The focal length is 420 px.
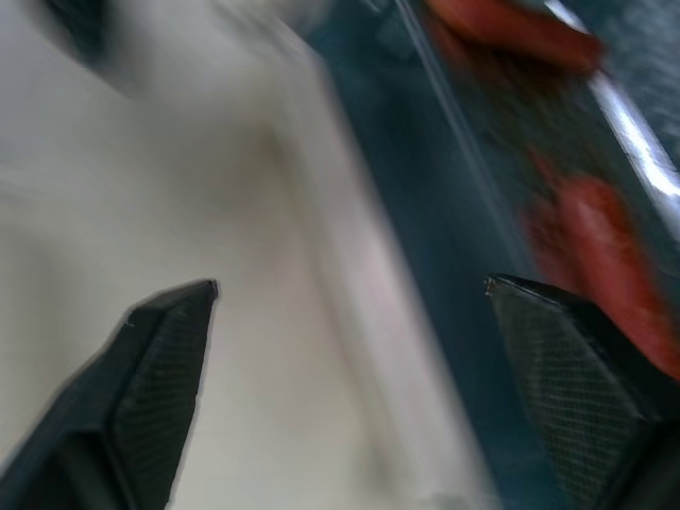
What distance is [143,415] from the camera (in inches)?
2.48

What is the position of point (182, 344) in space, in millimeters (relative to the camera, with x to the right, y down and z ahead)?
(-29, 17, 78)

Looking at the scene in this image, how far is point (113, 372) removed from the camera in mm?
62

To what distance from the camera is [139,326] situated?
0.070m

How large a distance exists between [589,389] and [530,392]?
0.016 meters

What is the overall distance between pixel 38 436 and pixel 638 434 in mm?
82

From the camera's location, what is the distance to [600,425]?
0.206 feet

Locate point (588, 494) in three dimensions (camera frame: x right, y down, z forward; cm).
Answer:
(3.9, 3.7, 6.4)

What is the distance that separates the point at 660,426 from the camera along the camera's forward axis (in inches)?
2.19

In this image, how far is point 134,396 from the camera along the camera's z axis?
0.199ft

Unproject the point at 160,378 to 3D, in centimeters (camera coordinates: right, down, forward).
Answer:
(-2.9, 2.0, 6.9)

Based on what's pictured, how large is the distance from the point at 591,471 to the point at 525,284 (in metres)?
0.035

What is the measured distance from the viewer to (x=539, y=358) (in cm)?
7.9

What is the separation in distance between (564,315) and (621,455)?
0.022 meters

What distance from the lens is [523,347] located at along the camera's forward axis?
0.085m

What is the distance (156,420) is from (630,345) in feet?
0.248

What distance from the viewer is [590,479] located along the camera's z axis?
64 millimetres
